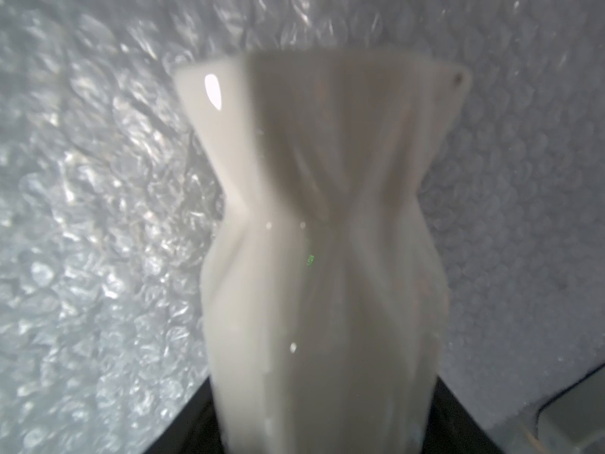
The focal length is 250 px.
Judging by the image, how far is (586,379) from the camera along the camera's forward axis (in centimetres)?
18.3

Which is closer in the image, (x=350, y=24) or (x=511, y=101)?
(x=350, y=24)

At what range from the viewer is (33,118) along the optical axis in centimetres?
6.9

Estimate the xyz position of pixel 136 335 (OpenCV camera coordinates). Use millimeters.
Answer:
(-61, 37, 97)

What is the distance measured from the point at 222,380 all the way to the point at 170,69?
77 mm

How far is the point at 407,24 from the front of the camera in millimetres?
78

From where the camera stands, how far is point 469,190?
0.345 ft

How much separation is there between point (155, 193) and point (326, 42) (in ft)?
0.22

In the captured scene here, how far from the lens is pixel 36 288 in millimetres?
84

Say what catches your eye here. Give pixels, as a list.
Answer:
- vase (325,235)

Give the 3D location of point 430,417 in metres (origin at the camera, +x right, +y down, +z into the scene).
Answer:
(0.031, 0.043, 0.061)

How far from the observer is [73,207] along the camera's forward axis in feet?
0.26

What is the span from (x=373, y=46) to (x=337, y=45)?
0.039ft

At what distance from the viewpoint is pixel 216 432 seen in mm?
64

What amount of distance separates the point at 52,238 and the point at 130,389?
0.06 meters

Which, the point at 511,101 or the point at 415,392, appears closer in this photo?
the point at 415,392

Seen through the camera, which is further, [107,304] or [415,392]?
[107,304]

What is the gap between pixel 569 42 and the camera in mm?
91
